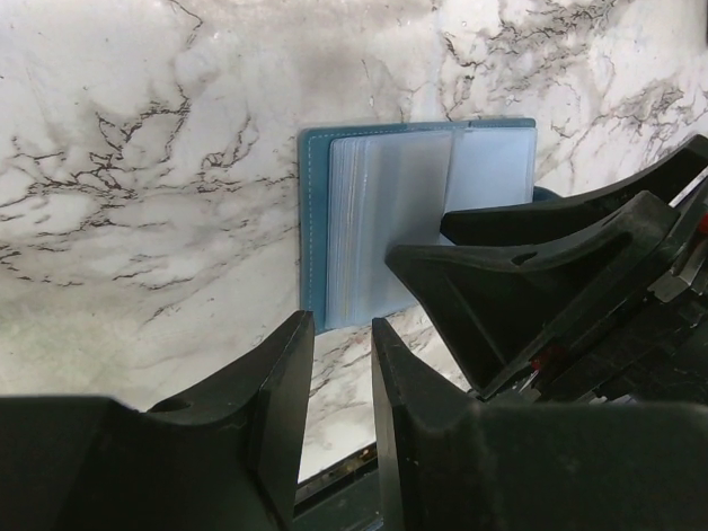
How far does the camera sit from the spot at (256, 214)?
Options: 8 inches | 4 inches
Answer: 8 inches
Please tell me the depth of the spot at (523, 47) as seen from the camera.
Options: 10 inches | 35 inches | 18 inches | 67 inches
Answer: 10 inches
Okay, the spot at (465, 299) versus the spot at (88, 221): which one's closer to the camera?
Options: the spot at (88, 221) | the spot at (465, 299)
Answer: the spot at (88, 221)
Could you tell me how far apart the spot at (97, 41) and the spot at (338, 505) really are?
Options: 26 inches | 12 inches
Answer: 12 inches
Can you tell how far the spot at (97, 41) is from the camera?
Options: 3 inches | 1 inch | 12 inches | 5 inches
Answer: 5 inches
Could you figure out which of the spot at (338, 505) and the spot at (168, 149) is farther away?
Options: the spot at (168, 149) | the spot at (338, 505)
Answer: the spot at (338, 505)
